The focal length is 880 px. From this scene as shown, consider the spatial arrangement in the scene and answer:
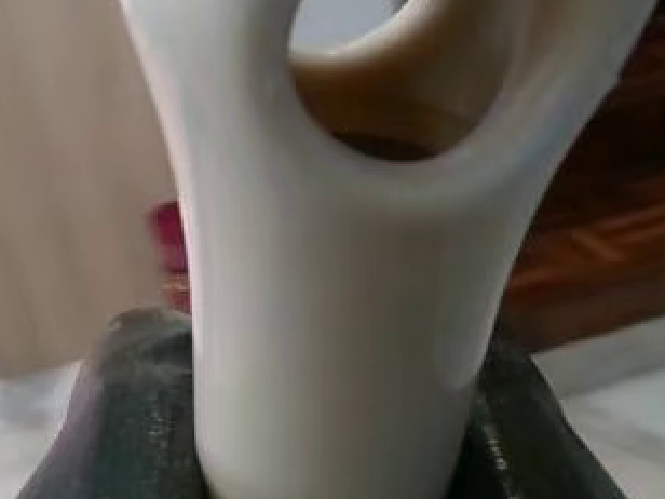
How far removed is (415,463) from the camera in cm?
6.3

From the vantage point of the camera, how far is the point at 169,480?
61 mm

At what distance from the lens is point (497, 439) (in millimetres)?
72

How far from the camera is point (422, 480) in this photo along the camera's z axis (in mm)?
64

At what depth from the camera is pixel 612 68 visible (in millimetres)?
74

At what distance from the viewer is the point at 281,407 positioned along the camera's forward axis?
5.9 centimetres

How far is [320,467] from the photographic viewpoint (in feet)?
0.20

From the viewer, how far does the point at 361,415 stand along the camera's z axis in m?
0.06
